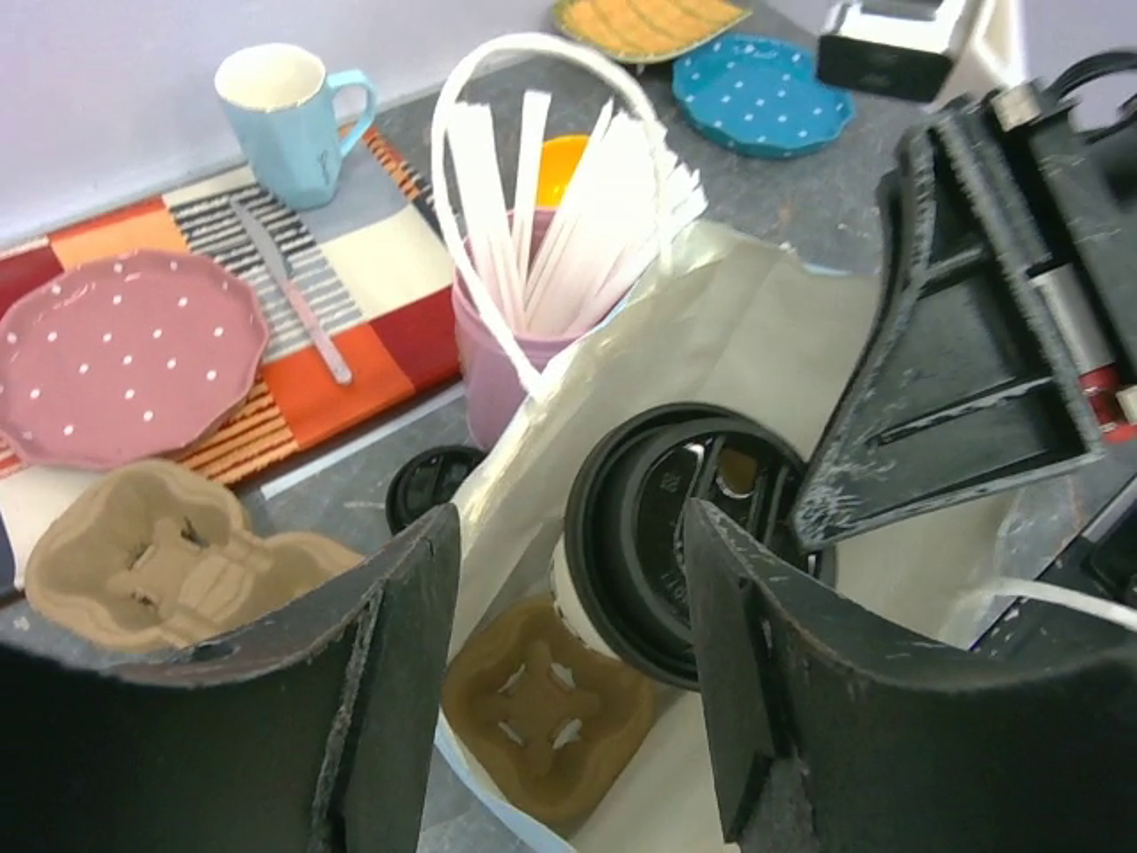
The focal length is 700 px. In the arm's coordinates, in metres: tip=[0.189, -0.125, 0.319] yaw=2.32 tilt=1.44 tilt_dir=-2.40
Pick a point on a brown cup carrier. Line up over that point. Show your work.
Brown cup carrier: pixel (151, 564)
Going straight down, the gripper lands at: (542, 738)
Error right in the picture: about -0.249 m
Error up in the picture: about 0.095 m
Picture right, in the arm's axes = (cos(yaw), sin(yaw)) = (cos(2.32), sin(2.32)) = (-0.681, 0.732)
Picture up, in the arm's axes = (-sin(yaw), cos(yaw)) = (-0.732, -0.681)
Move = error right * picture right + error up * picture up = -0.249 * (-0.681, 0.732) + 0.095 * (-0.732, -0.681) = (0.100, -0.247) m
Target = tip + move = (0.189, -0.125) + (0.100, -0.247) = (0.289, -0.372) m
Distance to move = sqrt(0.100^2 + (-0.247)^2) = 0.266 m
Already lined up (within 0.02 m)? 0.266 >= 0.02, so no
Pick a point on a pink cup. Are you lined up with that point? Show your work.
Pink cup: pixel (494, 395)
Going straight down, the gripper lands at: (542, 738)
Error right in the picture: about -0.036 m
Error up in the picture: about 0.186 m
Picture right, in the arm's axes = (cos(yaw), sin(yaw)) = (cos(2.32), sin(2.32)) = (-0.681, 0.732)
Picture up, in the arm's axes = (-sin(yaw), cos(yaw)) = (-0.732, -0.681)
Move = error right * picture right + error up * picture up = -0.036 * (-0.681, 0.732) + 0.186 * (-0.732, -0.681) = (-0.112, -0.153) m
Target = tip + move = (0.189, -0.125) + (-0.112, -0.153) = (0.077, -0.278) m
Distance to move = sqrt((-0.112)^2 + (-0.153)^2) = 0.190 m
Lined up (within 0.02 m)? 0.190 >= 0.02, so no
